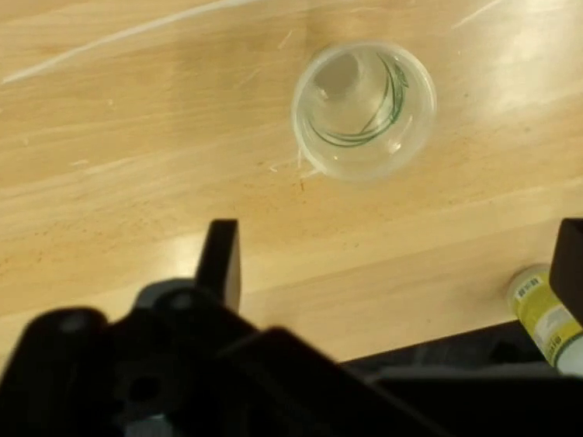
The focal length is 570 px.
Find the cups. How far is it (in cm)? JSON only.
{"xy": [364, 112], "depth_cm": 50.0}
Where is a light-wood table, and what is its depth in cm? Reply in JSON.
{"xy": [116, 133], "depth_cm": 48.9}
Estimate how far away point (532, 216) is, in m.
0.57
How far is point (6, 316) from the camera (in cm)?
56.6
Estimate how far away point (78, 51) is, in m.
0.46
